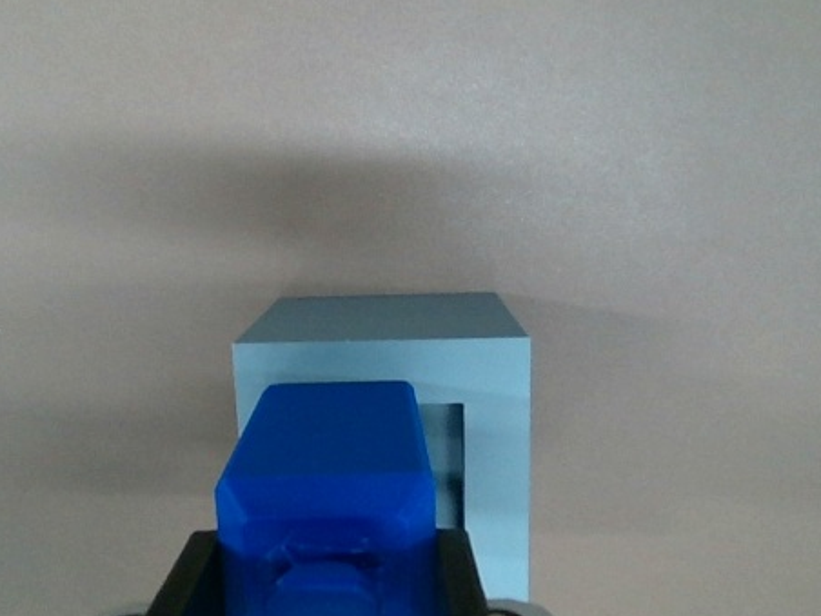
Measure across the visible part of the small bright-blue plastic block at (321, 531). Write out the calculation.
True size ~ 4.3 cm
Opposite edges: (219, 534), (435, 529)
Apparent size = sqrt((435 - 219)**2 + (534 - 529)**2) = 216 px
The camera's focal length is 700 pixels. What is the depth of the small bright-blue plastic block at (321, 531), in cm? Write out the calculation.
Depth = focal length * true size / apparent size = 700 * 4.3 / 216 = 13.9 cm
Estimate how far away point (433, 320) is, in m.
0.24
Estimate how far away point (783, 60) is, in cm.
26.6
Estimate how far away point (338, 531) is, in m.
0.14
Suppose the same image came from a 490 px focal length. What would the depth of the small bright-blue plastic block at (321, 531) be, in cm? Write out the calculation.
Depth = focal length * true size / apparent size = 490 * 4.3 / 216 = 9.8 cm
